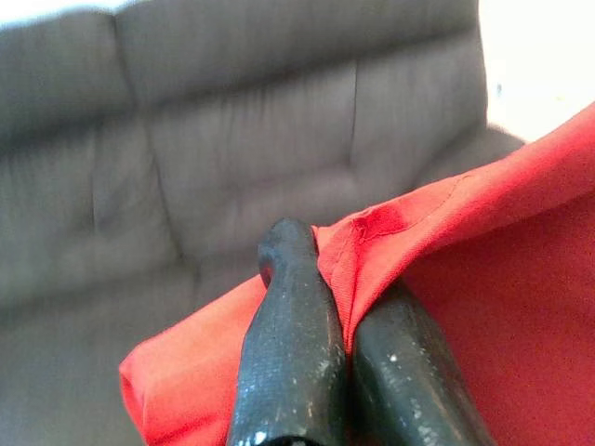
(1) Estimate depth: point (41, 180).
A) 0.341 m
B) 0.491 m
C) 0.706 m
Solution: C)
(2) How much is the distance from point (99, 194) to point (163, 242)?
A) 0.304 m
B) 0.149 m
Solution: B)
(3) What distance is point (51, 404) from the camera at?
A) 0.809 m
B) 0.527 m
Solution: B)
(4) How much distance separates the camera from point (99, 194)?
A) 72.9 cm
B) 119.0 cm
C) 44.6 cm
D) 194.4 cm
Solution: A)
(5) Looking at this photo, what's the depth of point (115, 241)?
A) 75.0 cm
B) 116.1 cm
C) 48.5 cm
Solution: A)
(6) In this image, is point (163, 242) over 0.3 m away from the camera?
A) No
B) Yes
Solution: B)
